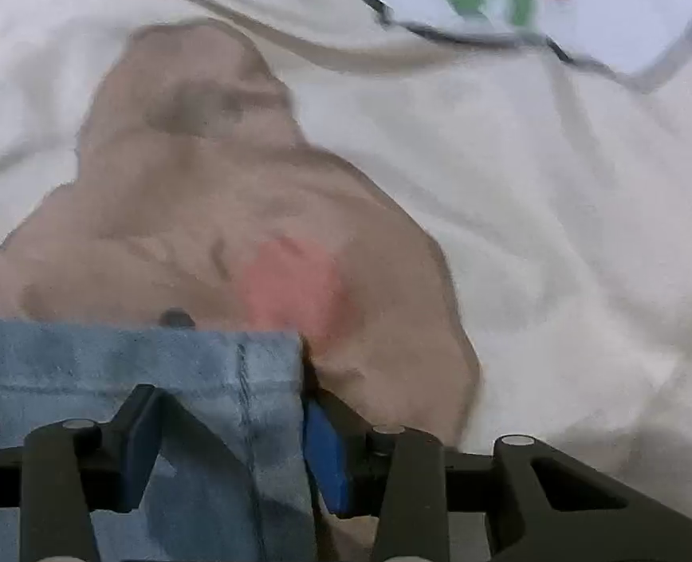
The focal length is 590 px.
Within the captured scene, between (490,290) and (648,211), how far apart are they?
0.05m

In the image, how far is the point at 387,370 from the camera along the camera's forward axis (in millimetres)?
161

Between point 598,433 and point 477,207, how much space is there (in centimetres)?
7.3

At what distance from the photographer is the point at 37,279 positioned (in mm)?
174

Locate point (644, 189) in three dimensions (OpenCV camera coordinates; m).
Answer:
(0.086, -0.024, 0.152)

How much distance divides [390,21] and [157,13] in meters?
0.08

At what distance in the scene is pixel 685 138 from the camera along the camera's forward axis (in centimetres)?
14.8

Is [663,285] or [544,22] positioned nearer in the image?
[663,285]

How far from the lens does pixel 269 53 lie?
0.18m

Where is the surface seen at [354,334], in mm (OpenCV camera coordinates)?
(2, 15, 164)

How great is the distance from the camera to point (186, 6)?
0.18 metres

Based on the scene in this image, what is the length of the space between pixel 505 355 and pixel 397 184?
5.8cm

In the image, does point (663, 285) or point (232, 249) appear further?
point (232, 249)

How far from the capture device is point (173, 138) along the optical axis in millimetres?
182

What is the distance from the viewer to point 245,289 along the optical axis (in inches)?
6.70

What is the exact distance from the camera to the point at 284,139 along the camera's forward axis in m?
0.18

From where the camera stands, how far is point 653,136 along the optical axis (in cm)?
15.3

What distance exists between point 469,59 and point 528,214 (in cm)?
5.2

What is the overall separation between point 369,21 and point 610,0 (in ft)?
0.28

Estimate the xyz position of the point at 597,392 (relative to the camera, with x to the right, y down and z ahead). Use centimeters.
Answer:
(7.1, 3.1, 15.3)
